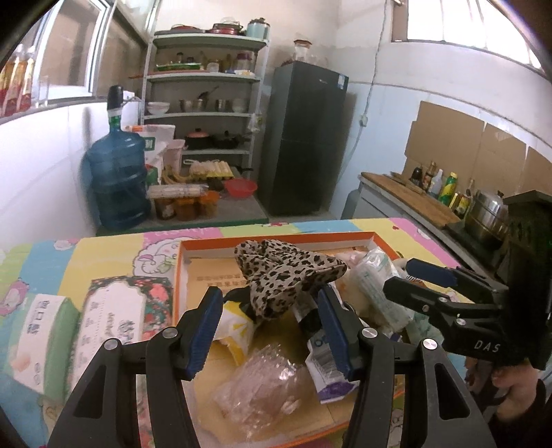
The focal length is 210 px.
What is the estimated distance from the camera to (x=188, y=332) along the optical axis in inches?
3.09

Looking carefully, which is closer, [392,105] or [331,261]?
[331,261]

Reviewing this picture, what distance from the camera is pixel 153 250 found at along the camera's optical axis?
264 mm

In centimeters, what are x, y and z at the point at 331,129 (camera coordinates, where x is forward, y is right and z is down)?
(174.5, 55.2, -98.2)

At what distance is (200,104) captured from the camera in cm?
151.6

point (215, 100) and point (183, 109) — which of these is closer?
point (183, 109)

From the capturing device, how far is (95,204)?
669mm

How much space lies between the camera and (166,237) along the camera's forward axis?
0.961 ft

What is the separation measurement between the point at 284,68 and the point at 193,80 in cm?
82.5

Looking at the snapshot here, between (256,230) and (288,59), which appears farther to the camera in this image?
(288,59)

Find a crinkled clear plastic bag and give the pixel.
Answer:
(266, 386)

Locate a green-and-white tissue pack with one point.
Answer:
[41, 341]

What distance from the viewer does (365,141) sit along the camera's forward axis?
1680mm

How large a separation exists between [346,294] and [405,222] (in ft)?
1.311

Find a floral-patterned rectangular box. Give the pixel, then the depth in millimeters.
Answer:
(114, 321), 111 millimeters

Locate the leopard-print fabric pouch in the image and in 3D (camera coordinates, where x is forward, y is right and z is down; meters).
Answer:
(286, 279), at (0.152, 0.011, 0.032)

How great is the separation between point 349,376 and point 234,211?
0.947 m

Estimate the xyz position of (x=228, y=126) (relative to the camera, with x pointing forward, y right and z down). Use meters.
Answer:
(1.871, -0.428, -1.074)

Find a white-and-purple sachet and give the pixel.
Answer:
(326, 376)

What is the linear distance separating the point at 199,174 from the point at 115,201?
0.588 m

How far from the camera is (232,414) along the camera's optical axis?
0.337ft

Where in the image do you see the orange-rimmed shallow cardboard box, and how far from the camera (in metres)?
(178, 276), 0.200 metres

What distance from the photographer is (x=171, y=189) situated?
2.688 ft
